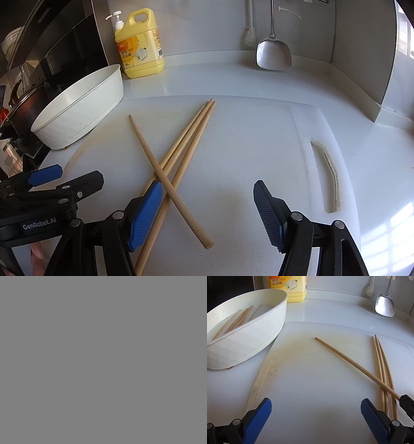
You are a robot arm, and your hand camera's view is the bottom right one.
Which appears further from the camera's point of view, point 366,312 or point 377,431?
point 366,312

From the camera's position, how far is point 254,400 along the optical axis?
13.2 centimetres

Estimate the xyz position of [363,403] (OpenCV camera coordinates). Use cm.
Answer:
(5.4, 4.4, 9.8)

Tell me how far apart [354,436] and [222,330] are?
0.366m

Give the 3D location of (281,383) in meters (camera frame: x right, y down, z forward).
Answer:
(-0.040, 0.033, 0.151)

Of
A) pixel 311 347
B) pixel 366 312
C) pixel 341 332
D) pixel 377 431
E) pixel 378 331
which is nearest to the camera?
pixel 377 431

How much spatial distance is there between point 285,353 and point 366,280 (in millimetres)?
455

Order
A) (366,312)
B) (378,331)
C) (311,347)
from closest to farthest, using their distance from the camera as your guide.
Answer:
(311,347), (378,331), (366,312)

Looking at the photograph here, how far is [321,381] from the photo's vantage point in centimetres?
15.3

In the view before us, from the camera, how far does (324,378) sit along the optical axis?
15.8cm

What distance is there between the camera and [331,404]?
132mm

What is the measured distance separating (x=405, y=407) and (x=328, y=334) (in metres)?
0.195

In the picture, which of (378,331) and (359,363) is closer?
(359,363)

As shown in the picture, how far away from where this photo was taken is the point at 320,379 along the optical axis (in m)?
0.157

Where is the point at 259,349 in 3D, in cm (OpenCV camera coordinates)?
(-9.2, -2.0, 19.0)

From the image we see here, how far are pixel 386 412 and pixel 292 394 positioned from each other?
131 millimetres

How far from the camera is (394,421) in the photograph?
2.22 inches

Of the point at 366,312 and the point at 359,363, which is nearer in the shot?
the point at 359,363

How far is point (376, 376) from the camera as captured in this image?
0.522ft

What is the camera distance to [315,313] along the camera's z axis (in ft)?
1.045

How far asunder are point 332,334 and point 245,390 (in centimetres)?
19.3

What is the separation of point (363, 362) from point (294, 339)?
0.135m

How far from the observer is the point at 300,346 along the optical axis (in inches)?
7.90
